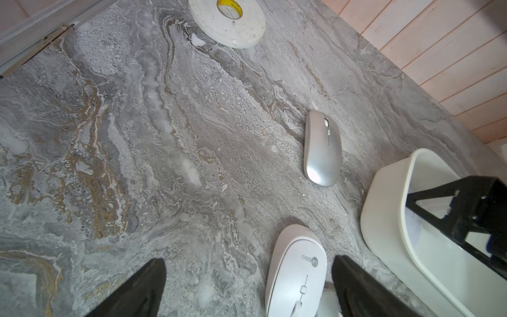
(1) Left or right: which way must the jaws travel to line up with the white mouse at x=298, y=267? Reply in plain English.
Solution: The white mouse at x=298, y=267 lies to the gripper's right.
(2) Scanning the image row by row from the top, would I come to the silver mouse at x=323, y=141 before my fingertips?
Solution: Yes.
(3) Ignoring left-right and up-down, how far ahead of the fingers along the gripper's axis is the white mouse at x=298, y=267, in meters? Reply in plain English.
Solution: The forward offset of the white mouse at x=298, y=267 from the gripper's fingertips along the gripper's pointing direction is 0.050 m.
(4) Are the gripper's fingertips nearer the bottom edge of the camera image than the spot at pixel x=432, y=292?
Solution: No.
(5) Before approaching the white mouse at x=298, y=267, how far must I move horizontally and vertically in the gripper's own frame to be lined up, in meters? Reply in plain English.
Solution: The sideways and vertical offset from the gripper's axis to the white mouse at x=298, y=267 is 0.049 m to the right and 0.079 m down.
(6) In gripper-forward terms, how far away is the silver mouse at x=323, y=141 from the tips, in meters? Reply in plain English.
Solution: Counting only the direction the gripper points, the silver mouse at x=323, y=141 is ahead of the jaw tips by 0.166 m.
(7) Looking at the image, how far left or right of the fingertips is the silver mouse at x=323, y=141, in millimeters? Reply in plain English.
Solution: Centering the tool tip on the silver mouse at x=323, y=141 calls for a sideways translation of 101 mm to the right.
